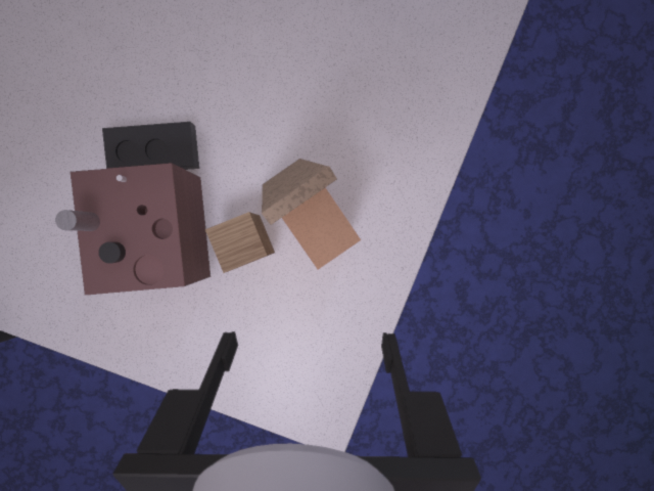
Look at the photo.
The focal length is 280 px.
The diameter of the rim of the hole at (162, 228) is 0.9 inches.
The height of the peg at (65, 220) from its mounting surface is 1.2 inches.
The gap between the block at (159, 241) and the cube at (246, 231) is 0.9 inches.
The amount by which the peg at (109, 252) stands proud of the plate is 0.4 inches.
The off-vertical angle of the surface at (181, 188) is 0 deg.
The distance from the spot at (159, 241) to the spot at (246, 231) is 3.8 inches.
